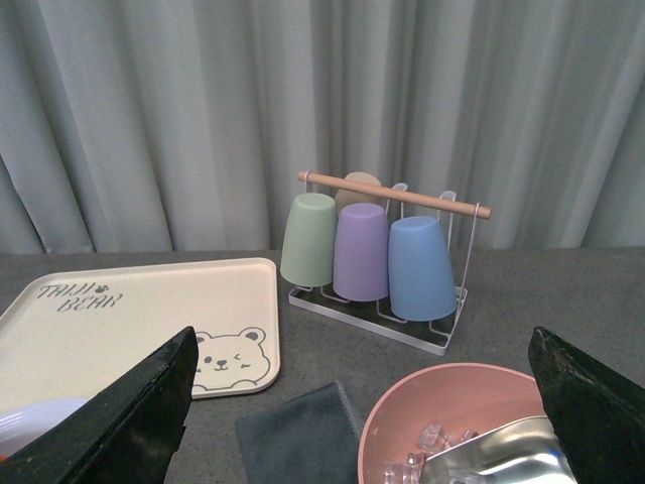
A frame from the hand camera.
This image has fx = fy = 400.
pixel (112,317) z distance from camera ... 55.4cm
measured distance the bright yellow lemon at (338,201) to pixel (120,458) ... No bright yellow lemon visible
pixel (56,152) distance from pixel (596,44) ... 81.9cm
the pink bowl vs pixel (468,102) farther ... Pixel (468,102)
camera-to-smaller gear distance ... No smaller gear visible
